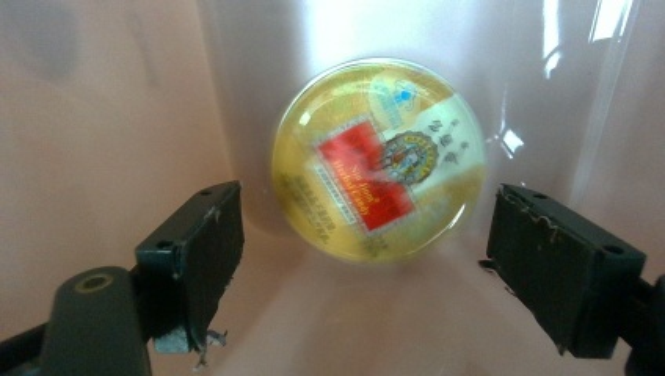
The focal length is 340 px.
From where the picture was taken, point (x=421, y=47) is about 11.8 centimetres away.
Measured from the camera, point (x=632, y=113) is 12.1 centimetres away.
Judging by eye, point (x=565, y=43) is 11.3 centimetres from the camera.
